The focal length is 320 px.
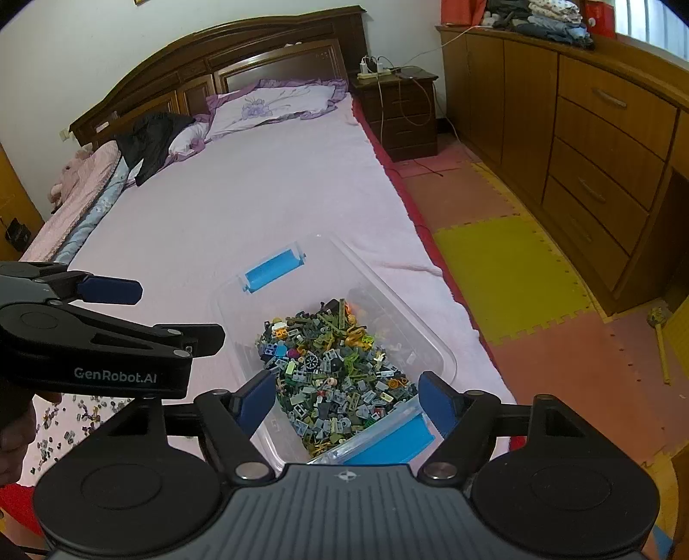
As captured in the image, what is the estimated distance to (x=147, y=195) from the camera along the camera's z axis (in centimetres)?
110.6

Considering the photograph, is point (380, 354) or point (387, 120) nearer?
point (380, 354)

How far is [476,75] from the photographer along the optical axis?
1213 mm

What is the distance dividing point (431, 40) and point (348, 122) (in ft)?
3.50

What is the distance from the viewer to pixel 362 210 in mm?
673

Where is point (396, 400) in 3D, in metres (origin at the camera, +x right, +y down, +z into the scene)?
(0.056, 0.115, 0.357)

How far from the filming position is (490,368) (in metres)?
0.40

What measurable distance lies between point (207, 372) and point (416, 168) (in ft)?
5.01

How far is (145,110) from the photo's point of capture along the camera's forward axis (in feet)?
4.73

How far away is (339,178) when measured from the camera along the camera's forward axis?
79.4cm

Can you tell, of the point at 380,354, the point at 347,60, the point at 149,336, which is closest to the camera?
the point at 149,336

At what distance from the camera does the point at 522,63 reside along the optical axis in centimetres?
83.8

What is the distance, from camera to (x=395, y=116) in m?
1.45

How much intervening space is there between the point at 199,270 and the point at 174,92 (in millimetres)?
1593

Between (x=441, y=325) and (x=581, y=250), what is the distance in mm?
868

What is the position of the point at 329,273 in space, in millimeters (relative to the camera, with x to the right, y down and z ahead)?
(-26, -39, 463)

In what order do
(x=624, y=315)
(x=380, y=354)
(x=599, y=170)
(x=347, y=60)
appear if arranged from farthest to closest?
(x=347, y=60) → (x=624, y=315) → (x=599, y=170) → (x=380, y=354)

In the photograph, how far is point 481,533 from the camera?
37 mm

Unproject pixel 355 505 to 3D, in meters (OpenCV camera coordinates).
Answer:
(0.001, 0.034, 0.046)

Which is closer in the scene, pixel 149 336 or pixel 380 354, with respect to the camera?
pixel 149 336

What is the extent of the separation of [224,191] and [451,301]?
752 millimetres

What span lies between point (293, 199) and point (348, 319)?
16.72 inches

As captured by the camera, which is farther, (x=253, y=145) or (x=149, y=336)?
(x=253, y=145)
